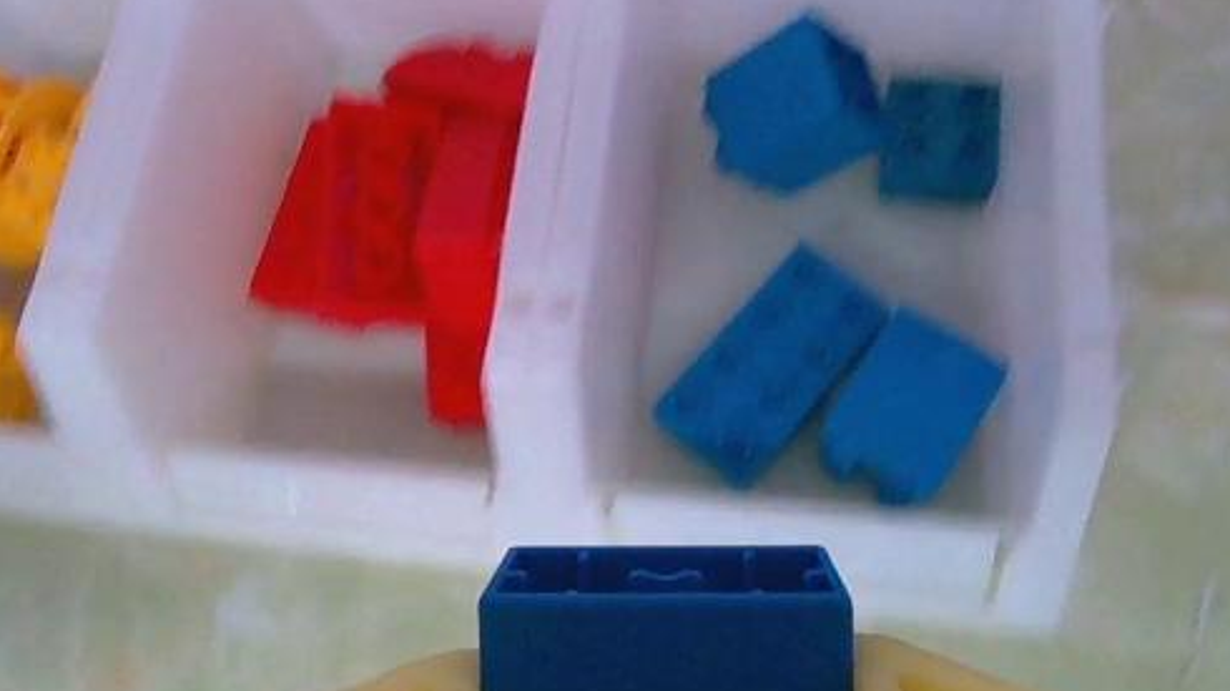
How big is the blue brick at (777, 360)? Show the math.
Real span ≈ 6.4 cm
Endpoints: (696, 453), (852, 276)
Span in pixels = √((852 - 696)² + (453 - 276)²) = 236 px
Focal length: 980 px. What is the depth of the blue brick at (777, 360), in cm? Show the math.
Depth = focal length · real span / span in pixels = 980 · 6.4 / 236 = 26.6 cm
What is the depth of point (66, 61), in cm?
35.8
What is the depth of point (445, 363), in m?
0.277
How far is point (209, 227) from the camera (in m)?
0.276
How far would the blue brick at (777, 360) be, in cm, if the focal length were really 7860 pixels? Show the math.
Depth = focal length · real span / span in pixels = 7860 · 6.4 / 236 = 213.2 cm
